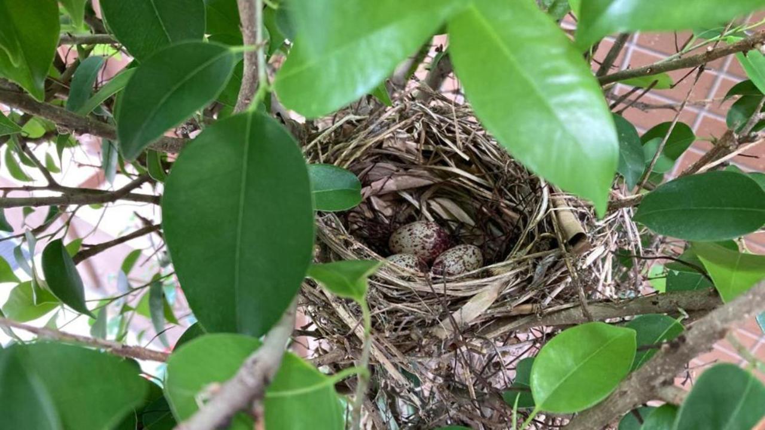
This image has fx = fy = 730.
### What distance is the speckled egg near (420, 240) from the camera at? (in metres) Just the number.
0.307

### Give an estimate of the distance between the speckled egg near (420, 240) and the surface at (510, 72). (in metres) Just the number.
0.180

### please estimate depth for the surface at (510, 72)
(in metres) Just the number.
0.130

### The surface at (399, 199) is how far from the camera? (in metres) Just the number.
0.333

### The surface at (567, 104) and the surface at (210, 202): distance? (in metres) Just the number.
0.071

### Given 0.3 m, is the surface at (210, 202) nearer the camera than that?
Yes

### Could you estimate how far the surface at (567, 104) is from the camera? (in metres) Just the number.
0.132

